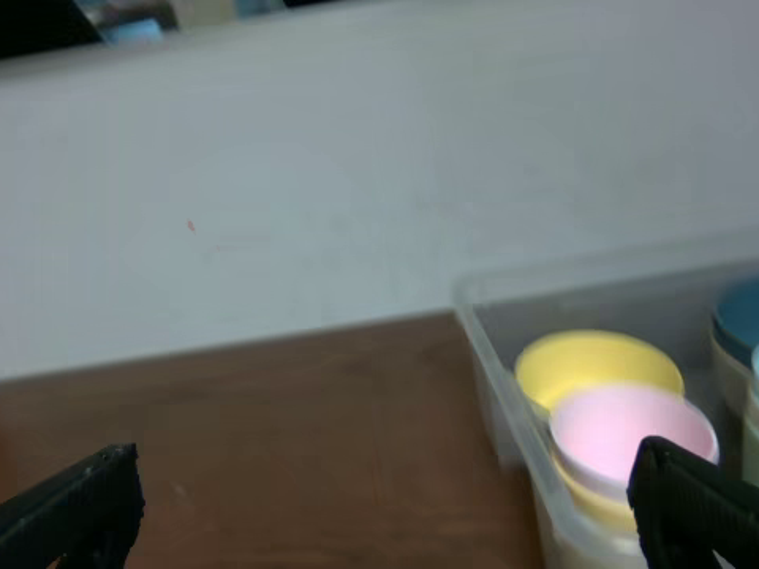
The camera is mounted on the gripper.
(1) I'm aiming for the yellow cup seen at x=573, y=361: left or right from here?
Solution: Should be right.
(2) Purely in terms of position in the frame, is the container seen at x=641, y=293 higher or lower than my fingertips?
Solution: The container seen at x=641, y=293 is higher in the frame.
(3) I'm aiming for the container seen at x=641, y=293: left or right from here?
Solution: Should be right.
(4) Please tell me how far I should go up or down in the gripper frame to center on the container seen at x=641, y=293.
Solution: Move 0.127 m down.
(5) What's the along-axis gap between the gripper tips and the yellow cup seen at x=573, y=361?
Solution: Around 0.305 m forward.
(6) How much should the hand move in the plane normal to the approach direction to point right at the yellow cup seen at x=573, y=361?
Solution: Shift 0.174 m right and 0.185 m down.
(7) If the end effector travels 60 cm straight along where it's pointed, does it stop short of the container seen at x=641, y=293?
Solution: no
